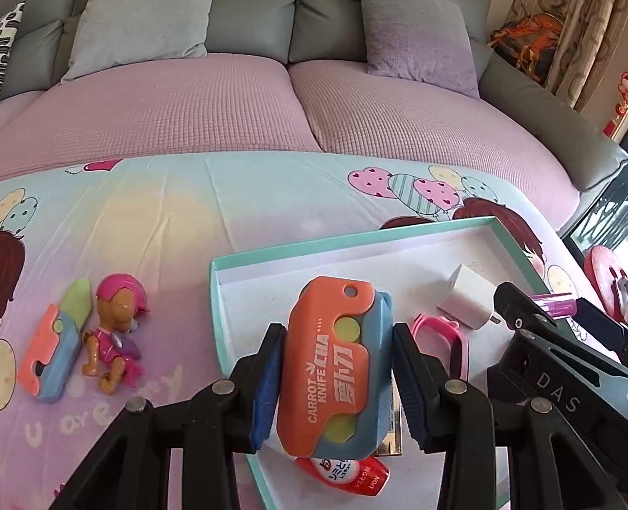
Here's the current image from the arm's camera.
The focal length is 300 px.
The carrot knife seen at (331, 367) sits ninety-four millimetres from the camera.
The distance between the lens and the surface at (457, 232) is two hundred seventy-seven millimetres.
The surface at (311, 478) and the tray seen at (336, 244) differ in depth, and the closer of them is the surface at (311, 478).
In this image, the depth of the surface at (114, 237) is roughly two hundred twenty-three millimetres.
